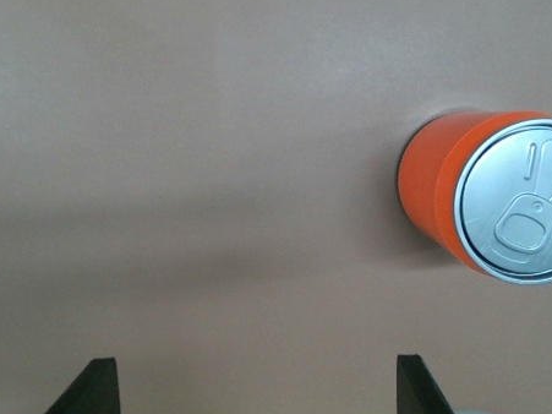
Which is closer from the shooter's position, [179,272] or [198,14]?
[198,14]

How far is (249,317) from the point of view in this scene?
0.70 metres

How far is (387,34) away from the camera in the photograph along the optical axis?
61.2 centimetres

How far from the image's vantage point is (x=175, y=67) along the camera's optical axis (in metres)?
0.63

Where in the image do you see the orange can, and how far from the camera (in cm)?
(507, 202), 45.8 cm

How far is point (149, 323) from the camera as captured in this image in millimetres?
707

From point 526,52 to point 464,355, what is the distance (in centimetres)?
44.0

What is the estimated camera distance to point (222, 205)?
0.67 metres

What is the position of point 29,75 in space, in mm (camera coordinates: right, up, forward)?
(-332, 178, 638)

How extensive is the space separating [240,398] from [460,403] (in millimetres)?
334

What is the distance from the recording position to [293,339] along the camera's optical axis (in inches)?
27.77

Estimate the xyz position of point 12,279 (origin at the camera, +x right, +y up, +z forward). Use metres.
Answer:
(-0.383, -0.106, 0.700)

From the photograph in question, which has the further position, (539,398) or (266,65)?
(539,398)

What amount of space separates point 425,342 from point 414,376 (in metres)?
0.60

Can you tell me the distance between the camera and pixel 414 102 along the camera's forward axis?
2.064ft

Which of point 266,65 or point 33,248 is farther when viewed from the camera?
point 33,248

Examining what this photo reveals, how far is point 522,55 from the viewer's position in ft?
2.01

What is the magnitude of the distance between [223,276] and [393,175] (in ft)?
0.92
